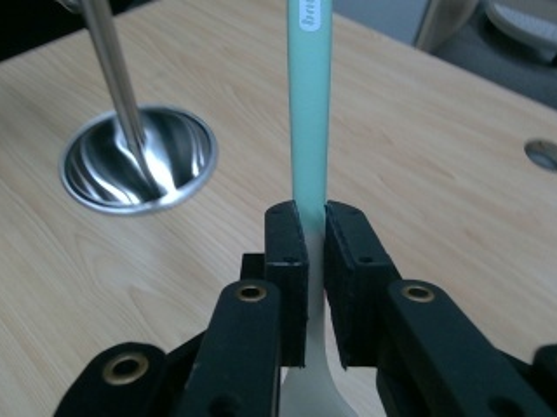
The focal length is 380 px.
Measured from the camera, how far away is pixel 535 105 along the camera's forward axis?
448 mm

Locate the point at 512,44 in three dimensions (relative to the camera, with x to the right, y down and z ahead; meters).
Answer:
(1.031, -0.725, 1.653)

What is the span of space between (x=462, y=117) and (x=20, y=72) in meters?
0.513

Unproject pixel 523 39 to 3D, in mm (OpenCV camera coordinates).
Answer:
(1013, -703, 1554)

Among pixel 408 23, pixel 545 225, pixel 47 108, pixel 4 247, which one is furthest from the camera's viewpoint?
pixel 408 23

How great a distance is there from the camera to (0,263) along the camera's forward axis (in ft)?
0.959

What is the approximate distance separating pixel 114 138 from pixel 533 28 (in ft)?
5.870

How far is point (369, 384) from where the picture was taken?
9.95 inches

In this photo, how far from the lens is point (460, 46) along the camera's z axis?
5.348 ft

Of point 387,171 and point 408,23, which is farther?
point 408,23

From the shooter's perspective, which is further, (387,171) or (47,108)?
(47,108)

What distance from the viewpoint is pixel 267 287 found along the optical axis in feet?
0.234

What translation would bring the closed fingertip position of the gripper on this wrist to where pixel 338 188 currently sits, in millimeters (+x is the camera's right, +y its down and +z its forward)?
(48, -25, 242)

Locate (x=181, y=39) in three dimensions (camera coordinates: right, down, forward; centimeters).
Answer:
(-12.7, -22.4, 49.6)

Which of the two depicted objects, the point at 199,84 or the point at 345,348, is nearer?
the point at 345,348

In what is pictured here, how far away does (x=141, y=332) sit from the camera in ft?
0.874

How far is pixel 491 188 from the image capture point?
0.364m

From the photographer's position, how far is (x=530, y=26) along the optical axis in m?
1.532

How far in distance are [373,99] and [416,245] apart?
19.6cm

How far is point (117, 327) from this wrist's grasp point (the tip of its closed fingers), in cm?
21.3

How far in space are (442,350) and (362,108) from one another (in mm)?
402

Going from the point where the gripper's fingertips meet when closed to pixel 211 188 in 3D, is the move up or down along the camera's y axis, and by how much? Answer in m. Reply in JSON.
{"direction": "up", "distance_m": 0.025}

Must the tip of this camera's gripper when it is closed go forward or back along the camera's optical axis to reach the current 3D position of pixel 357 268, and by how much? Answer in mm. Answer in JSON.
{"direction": "back", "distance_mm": 37}

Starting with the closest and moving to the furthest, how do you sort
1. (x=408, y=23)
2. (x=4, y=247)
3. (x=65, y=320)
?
(x=65, y=320), (x=4, y=247), (x=408, y=23)

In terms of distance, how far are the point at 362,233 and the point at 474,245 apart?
0.919 feet

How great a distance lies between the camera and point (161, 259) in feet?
0.988

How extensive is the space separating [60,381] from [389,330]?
25.5 centimetres
